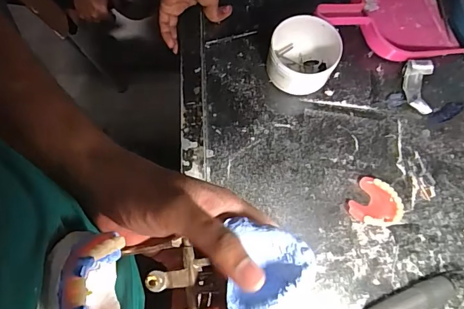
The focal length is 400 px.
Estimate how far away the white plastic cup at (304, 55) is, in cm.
55.0
